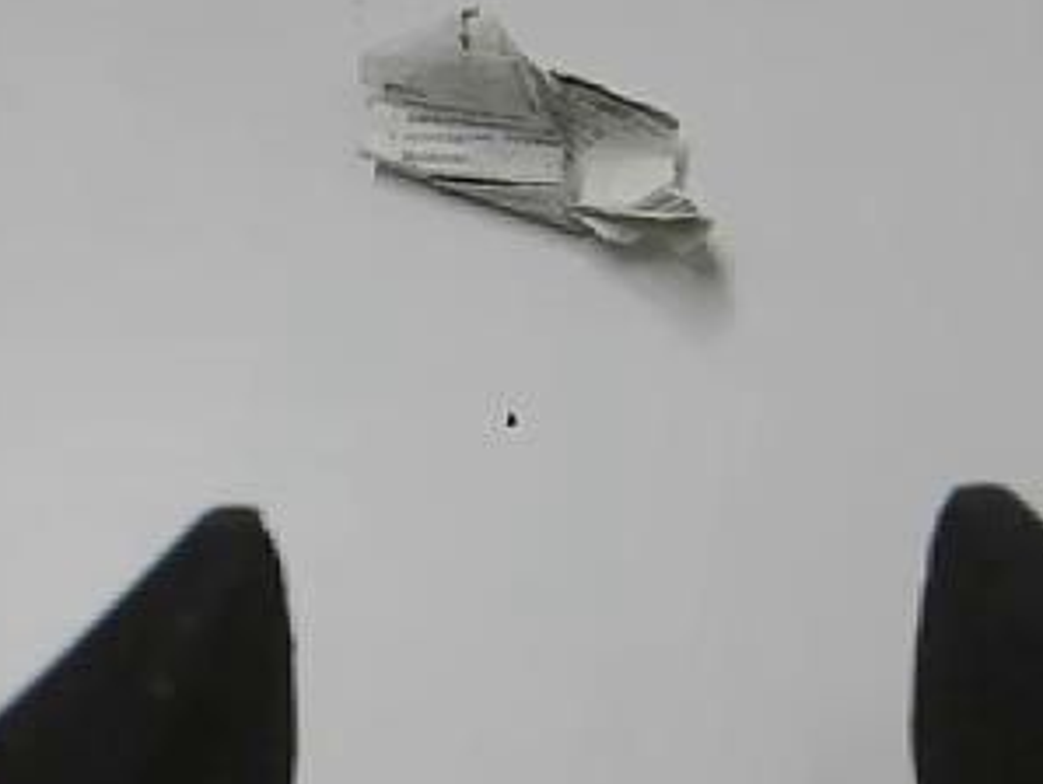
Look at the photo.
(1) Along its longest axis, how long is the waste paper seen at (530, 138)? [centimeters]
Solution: About 7.9 centimeters.
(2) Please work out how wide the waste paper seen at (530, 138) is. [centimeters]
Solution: About 3.5 centimeters.
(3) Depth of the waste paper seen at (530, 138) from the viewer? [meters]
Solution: About 0.386 meters.
